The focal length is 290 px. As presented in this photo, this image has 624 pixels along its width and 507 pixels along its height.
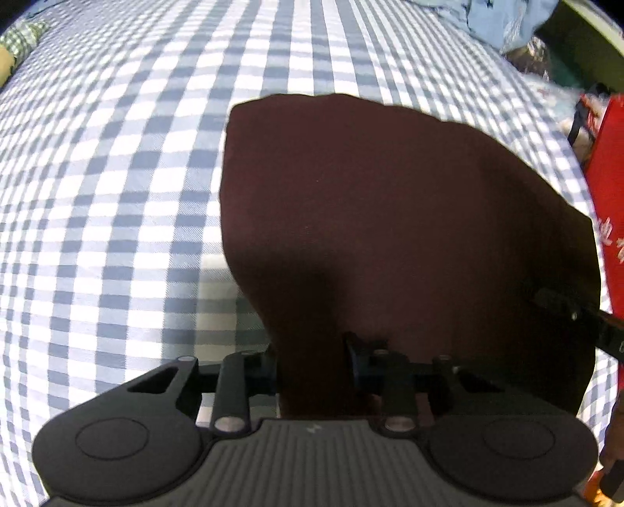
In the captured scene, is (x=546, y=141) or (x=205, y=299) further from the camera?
(x=546, y=141)

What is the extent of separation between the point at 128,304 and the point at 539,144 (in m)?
0.683

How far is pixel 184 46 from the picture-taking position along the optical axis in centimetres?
30.2

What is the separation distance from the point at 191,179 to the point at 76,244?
13.3 centimetres

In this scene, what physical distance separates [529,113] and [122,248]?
0.743 metres

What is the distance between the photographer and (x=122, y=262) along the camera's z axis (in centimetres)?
21.4

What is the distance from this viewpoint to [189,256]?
228 mm

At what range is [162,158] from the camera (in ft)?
0.813

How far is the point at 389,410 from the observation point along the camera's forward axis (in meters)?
0.066

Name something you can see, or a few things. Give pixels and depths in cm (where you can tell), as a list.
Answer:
- red bag (612, 175)
- blue-and-white checked bed sheet (97, 175): 22.9 cm
- dark maroon garment (390, 218)

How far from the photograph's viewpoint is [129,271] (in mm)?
214

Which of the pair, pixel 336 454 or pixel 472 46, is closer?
pixel 336 454

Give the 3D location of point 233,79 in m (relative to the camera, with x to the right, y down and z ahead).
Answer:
(-0.102, -0.235, 0.294)

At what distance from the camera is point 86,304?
196 millimetres

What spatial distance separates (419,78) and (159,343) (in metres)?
0.496

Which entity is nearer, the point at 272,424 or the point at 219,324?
the point at 272,424

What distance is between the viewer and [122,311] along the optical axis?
20.4 centimetres

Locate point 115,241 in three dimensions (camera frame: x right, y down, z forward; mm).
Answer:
(-181, -25, 217)
